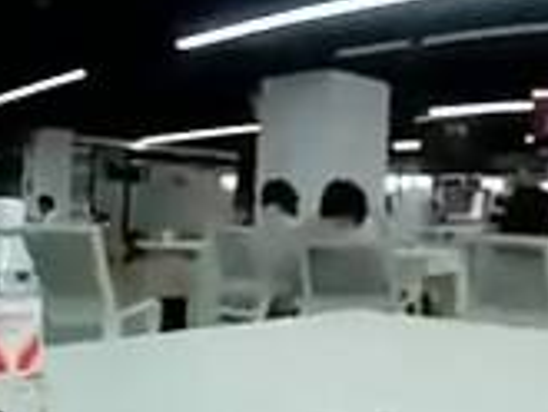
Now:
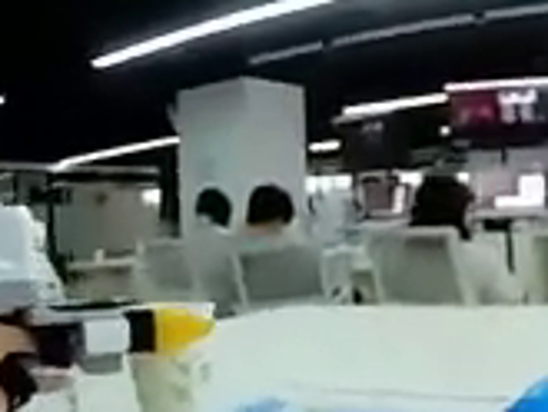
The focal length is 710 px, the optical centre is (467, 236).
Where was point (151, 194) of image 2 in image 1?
[228, 179]
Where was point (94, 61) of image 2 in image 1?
[178, 42]
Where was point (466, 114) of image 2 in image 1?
out of view
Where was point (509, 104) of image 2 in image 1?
out of view
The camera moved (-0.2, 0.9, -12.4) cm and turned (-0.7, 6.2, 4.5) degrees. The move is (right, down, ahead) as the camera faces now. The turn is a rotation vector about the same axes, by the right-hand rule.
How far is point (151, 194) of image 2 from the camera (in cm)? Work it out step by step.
Same point in image 1: (228, 179)
Lens distortion: too large to triangulate
Depth: about 511.0 cm
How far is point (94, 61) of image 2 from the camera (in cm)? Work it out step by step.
Same point in image 1: (178, 42)
Lens distortion: too large to triangulate
Depth: about 492.9 cm
